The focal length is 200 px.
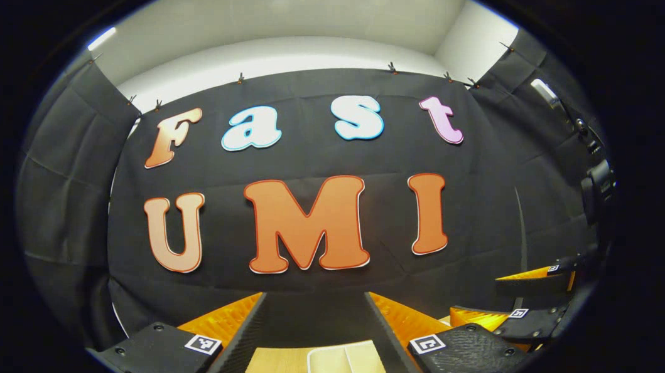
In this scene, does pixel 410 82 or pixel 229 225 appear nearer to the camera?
pixel 229 225

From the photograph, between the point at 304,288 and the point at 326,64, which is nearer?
the point at 304,288

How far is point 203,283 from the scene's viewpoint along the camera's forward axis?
508 millimetres

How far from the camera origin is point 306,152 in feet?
2.18

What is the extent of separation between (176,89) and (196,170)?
0.71 m

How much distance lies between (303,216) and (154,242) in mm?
616

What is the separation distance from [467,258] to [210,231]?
97.5 centimetres

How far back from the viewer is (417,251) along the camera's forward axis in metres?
0.59

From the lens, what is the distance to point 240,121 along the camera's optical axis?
0.69 m

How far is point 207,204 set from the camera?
22.69 inches

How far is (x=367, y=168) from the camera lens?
2.131ft

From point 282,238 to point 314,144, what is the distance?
36.7 cm

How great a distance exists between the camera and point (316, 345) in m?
0.51

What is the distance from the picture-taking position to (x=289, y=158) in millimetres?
654

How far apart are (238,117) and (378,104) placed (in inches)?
21.79

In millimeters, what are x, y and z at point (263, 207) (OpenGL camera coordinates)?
(-211, -70, -586)

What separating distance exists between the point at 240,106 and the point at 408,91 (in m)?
0.72

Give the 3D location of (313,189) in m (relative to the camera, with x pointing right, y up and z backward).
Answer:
(-0.060, -0.009, -0.623)

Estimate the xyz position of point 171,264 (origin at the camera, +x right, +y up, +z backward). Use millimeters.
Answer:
(-587, -315, -508)

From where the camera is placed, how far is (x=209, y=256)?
0.53 m
